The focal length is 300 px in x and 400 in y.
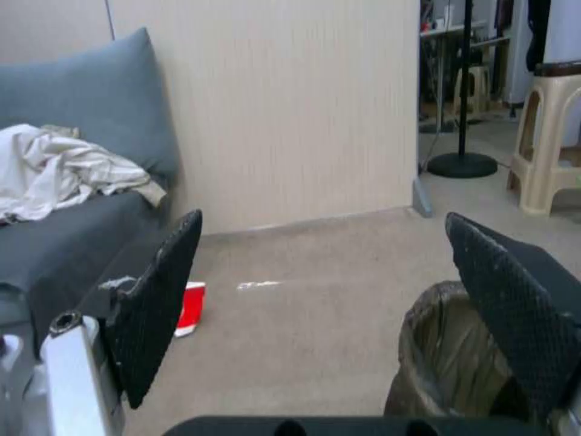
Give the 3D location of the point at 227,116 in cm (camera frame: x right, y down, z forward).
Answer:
(-28.3, -34.8, 131.9)

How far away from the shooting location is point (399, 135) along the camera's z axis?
1374 millimetres

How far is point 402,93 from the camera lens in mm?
1330

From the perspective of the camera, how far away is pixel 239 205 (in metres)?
1.420

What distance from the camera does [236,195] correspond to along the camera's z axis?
4.617ft

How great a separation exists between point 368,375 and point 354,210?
0.834 meters

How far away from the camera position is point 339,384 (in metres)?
0.671

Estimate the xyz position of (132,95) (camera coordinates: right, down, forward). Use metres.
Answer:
(-0.615, -0.366, 1.146)

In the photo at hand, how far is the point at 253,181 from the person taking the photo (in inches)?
54.93

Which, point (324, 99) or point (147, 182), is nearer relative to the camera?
point (147, 182)

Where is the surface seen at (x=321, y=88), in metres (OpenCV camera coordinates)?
(0.136, -0.438, 1.311)

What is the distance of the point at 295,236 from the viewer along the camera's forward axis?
1.339m

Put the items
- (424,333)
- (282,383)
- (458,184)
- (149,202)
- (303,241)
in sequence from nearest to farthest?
(424,333) → (282,383) → (149,202) → (303,241) → (458,184)

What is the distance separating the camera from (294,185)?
4.622 feet

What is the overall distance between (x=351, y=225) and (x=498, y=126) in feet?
7.620

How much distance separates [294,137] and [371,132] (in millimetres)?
357

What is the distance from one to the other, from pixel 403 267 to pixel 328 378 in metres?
0.489

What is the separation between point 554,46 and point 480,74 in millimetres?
1838

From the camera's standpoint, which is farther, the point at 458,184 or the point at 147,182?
the point at 458,184

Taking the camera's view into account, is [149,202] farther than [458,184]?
No

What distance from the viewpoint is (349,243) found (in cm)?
121.9

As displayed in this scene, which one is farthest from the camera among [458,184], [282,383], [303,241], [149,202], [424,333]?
[458,184]

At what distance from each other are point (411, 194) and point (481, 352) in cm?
105.3
